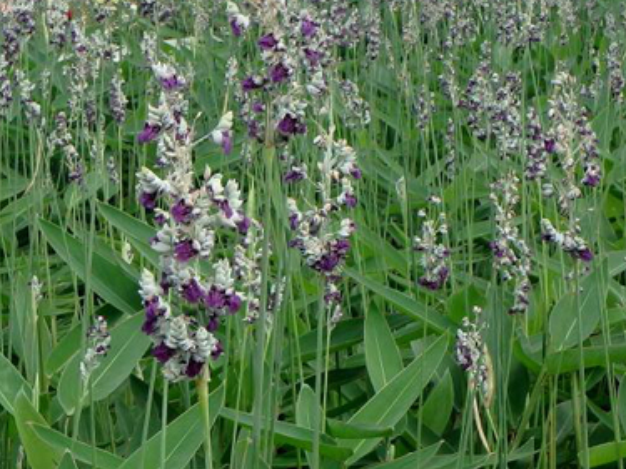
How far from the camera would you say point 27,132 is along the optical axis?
4428 mm

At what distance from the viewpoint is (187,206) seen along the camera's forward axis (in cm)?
96

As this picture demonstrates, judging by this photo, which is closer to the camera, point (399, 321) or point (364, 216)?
point (399, 321)

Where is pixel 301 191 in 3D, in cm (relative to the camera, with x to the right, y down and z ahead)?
(-2, -9, 253)

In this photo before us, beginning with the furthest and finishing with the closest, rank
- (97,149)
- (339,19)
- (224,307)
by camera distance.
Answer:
(339,19)
(97,149)
(224,307)

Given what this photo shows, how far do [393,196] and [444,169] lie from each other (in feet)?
0.87

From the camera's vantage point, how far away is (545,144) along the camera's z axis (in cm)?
218

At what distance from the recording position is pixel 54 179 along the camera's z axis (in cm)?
424

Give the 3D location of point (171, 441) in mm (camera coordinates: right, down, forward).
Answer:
(-229, 335, 1952)

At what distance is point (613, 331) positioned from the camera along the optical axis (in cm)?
271

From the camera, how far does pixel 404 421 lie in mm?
2399

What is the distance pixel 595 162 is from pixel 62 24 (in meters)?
2.02

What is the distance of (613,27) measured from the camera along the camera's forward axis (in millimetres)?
4742

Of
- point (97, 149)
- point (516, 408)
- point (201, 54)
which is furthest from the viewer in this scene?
point (201, 54)

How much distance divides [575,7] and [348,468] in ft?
15.3

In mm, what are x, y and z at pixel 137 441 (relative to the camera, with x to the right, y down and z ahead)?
(-326, 385, 2240)

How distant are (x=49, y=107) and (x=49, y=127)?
0.68ft

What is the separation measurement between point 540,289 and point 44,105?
209 cm

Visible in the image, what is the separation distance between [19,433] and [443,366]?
0.93 metres

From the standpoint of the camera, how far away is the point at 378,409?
222 cm

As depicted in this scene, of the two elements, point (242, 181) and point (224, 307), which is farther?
point (242, 181)

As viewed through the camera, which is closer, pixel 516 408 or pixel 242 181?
pixel 516 408

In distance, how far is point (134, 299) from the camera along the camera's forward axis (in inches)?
104
